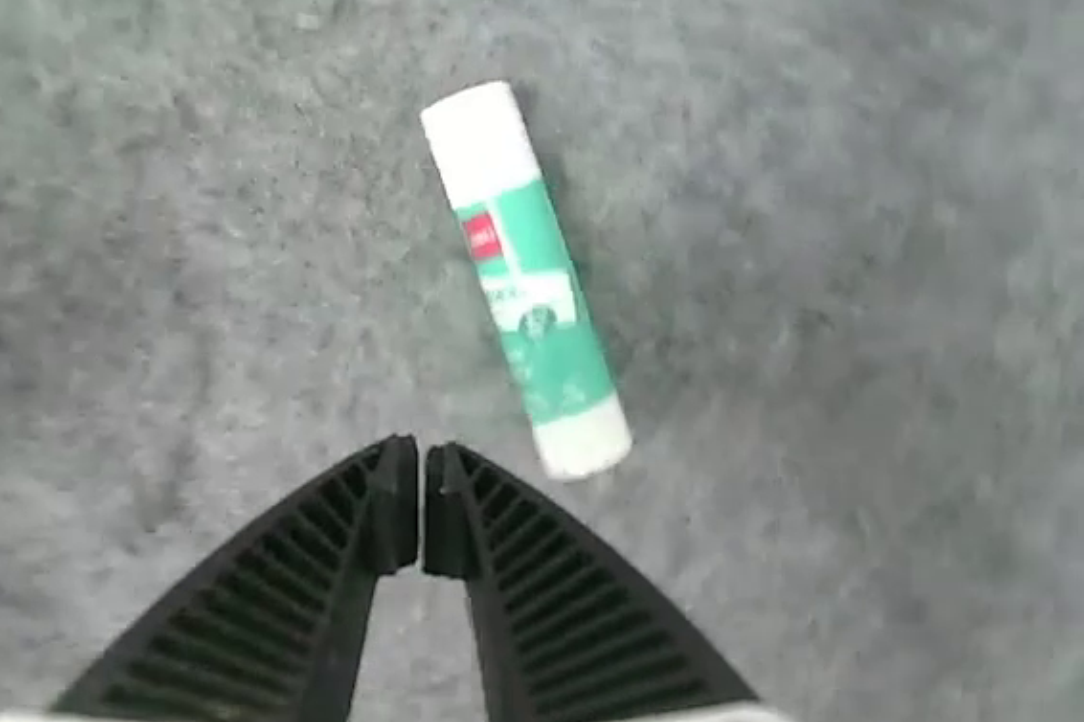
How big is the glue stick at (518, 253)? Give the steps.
True size ~ 8.3 cm
Opposite edges: (461, 91), (596, 472)
Size in the image = sqrt((596 - 461)**2 + (472 - 91)**2) = 404 px
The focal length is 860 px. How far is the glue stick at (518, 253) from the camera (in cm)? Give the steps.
Depth = focal length * true size / size in the image = 860 * 8.3 / 404 = 17.7 cm
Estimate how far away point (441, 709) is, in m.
0.19
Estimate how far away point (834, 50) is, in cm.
19.4
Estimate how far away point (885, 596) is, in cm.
20.2
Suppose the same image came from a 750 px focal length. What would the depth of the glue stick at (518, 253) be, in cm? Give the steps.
Depth = focal length * true size / size in the image = 750 * 8.3 / 404 = 15.4 cm
